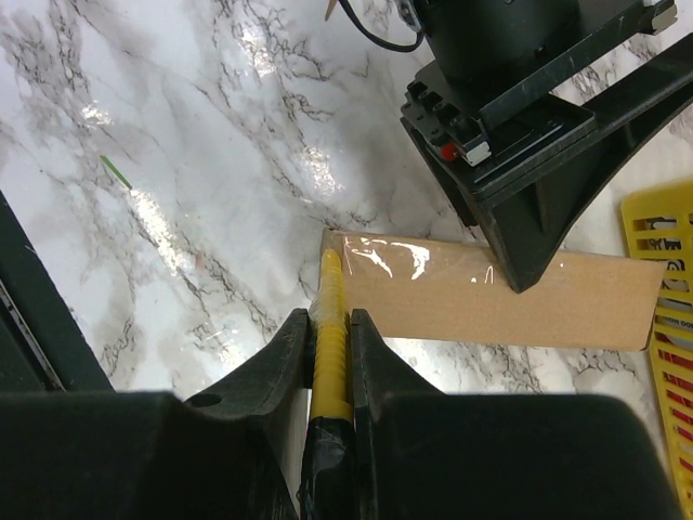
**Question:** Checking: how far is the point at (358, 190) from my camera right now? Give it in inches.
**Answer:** 11.8

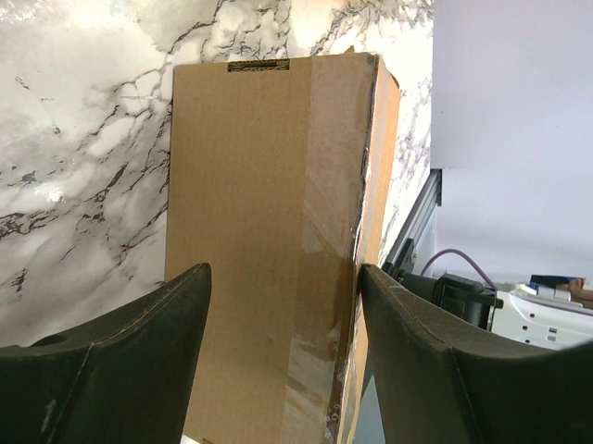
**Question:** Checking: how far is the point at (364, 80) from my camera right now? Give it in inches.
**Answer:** 4.9

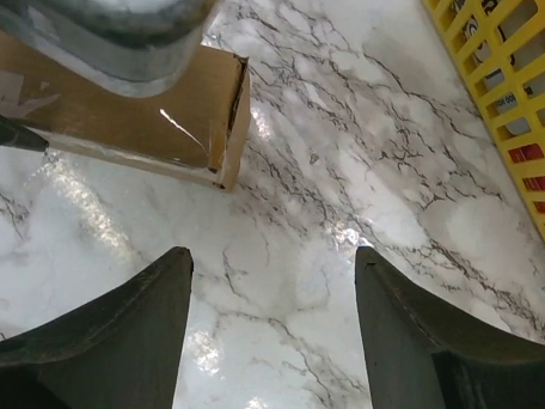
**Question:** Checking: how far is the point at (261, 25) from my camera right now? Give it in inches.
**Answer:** 11.2

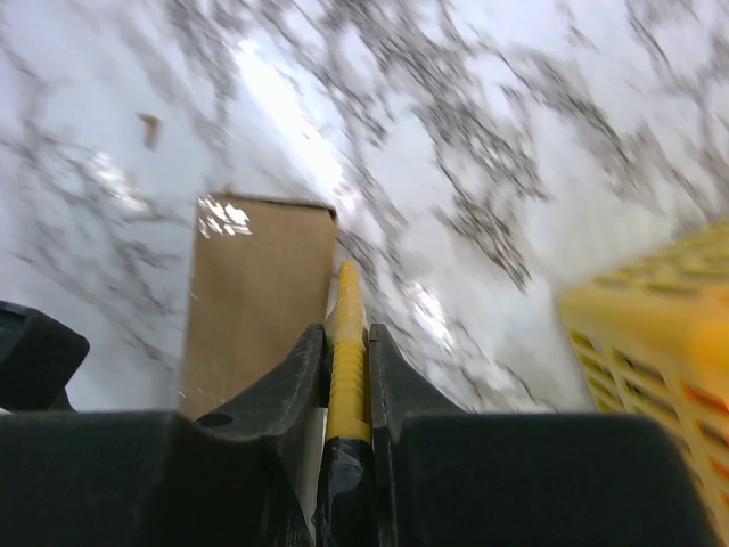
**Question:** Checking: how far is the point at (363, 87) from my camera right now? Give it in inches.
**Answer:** 10.1

